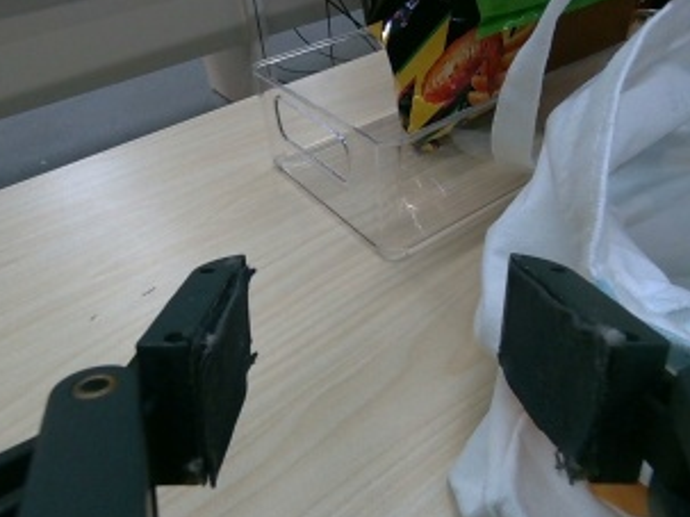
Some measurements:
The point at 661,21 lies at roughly 6.4 inches from the camera.
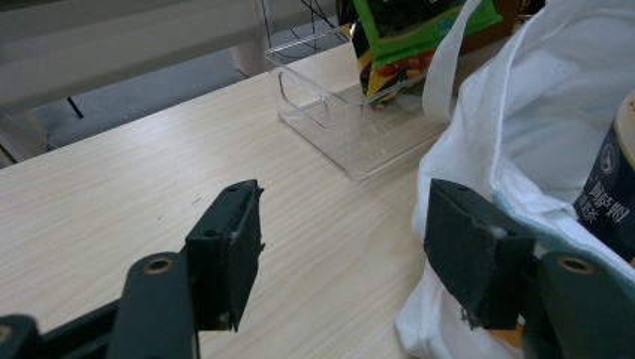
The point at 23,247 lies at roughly 10.5 inches from the camera.
